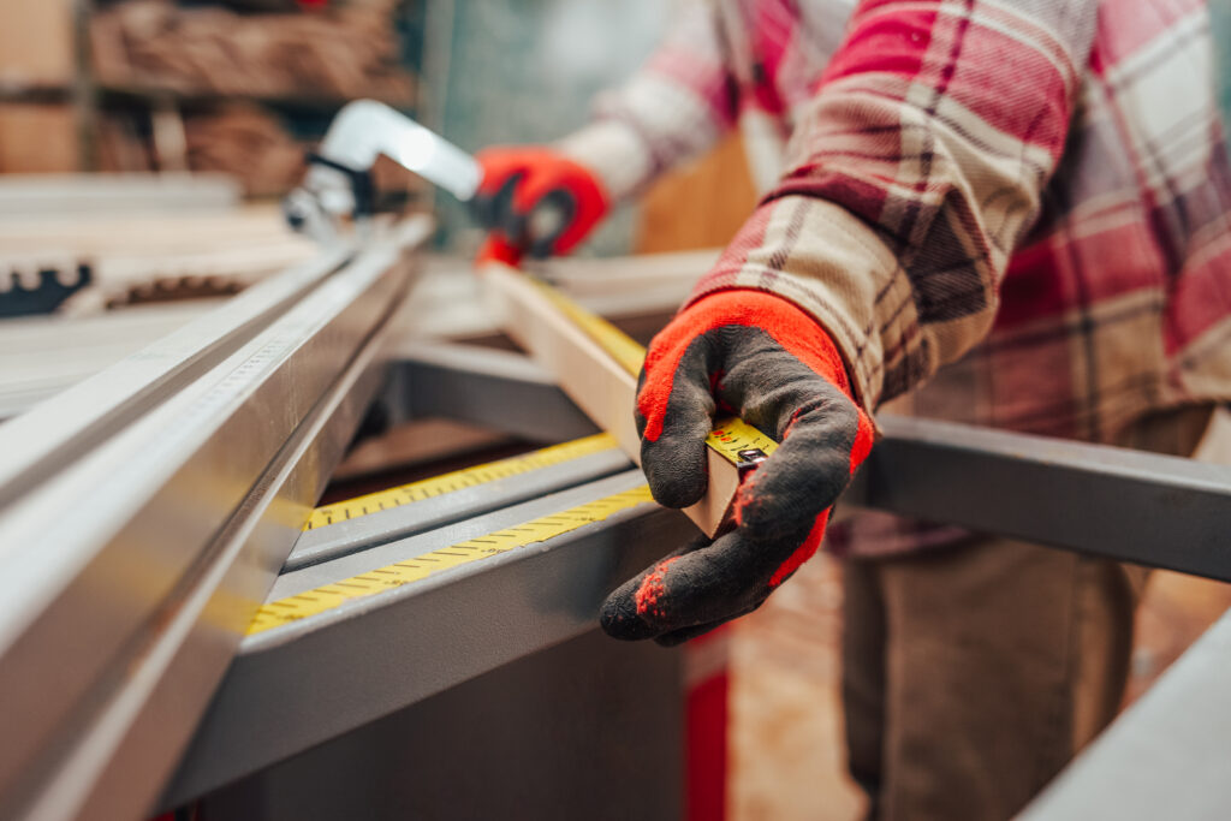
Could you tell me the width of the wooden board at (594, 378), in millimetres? It's about 39 millimetres across.
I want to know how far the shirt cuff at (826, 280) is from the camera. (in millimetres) It's about 448 millimetres away.
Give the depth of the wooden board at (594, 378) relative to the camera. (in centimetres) Estimated at 57.0 centimetres.
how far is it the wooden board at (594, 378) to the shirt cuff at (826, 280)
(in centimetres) It comes to 17.4 centimetres.
